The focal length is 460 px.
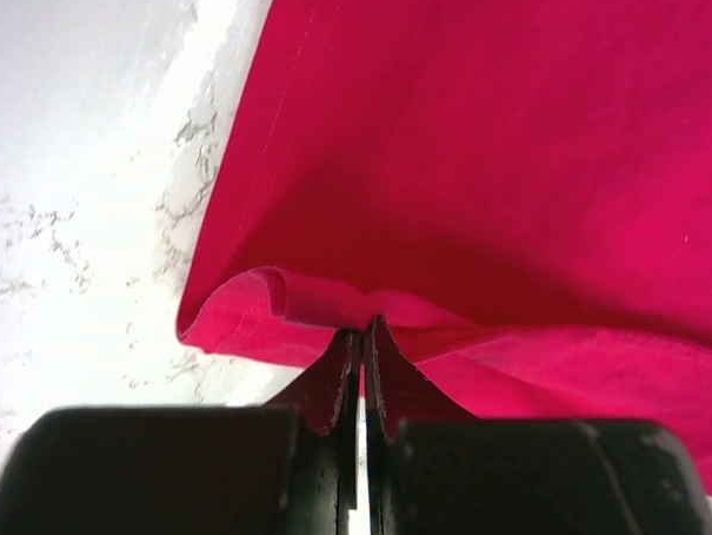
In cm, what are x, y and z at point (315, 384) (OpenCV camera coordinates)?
(-0.8, 2.3, 8.9)

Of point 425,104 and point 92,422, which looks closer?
point 92,422

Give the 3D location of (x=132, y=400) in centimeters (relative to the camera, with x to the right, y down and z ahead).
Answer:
(-11.0, 6.5, 22.8)

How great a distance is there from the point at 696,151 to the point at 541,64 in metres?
0.082

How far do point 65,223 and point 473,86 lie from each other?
164 millimetres

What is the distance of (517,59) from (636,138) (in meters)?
0.063

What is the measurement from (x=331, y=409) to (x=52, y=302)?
17.3 centimetres

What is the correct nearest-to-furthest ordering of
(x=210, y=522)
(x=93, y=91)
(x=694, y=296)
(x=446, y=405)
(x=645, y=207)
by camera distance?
(x=210, y=522) < (x=446, y=405) < (x=93, y=91) < (x=645, y=207) < (x=694, y=296)

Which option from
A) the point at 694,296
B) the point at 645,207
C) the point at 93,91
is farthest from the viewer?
the point at 694,296

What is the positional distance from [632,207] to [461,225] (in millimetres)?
78

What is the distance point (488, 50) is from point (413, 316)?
0.368 feet

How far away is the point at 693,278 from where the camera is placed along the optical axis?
21.9 cm

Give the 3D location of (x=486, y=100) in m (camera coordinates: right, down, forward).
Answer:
(0.049, -0.063, 0.172)

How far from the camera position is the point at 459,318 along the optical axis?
0.216 m

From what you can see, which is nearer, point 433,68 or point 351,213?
point 433,68

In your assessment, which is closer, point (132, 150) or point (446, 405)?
point (446, 405)

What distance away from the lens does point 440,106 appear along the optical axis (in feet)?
0.561

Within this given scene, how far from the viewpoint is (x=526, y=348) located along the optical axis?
221 mm

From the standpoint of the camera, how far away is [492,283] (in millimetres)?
209

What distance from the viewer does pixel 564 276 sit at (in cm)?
21.1

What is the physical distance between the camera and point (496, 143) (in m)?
0.180

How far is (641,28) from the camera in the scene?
0.535ft

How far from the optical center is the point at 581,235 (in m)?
0.203
